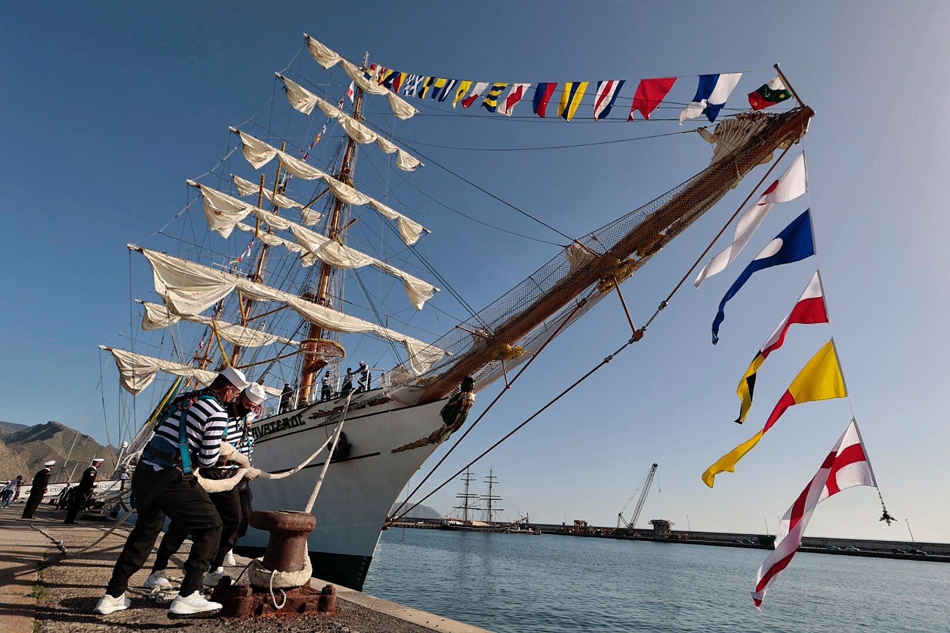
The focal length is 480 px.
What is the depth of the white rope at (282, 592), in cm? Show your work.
Edges: (274, 570), (280, 608)
Actual size ≈ 31.2 cm
Apparent size = √((280 - 274)² + (608 - 570)²) = 38 px
Distance from the camera = focal length · actual size / apparent size = 480 · 31.2 / 38 = 394.1 cm
